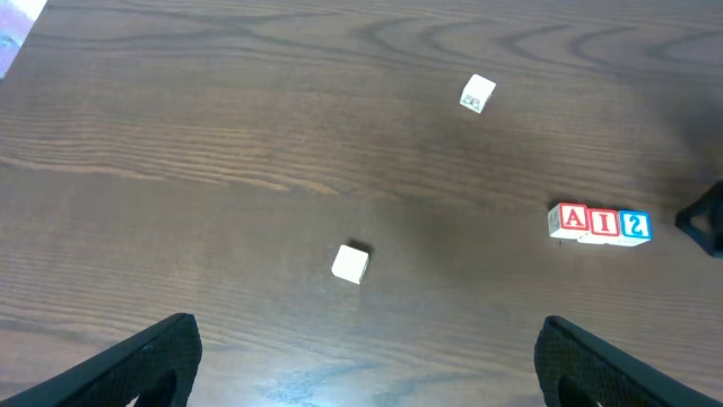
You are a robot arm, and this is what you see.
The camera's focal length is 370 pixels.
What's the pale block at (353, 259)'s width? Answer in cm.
3.4
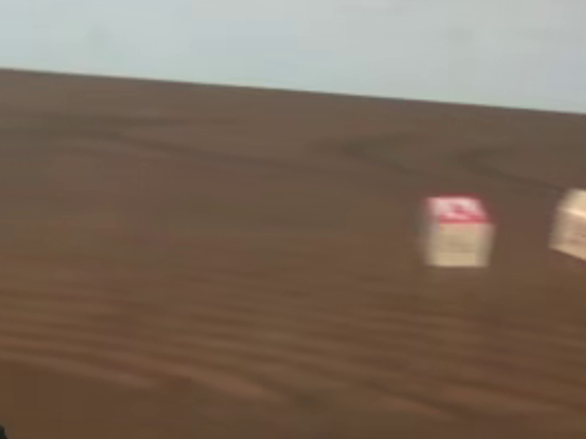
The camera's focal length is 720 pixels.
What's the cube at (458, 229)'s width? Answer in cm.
3.8
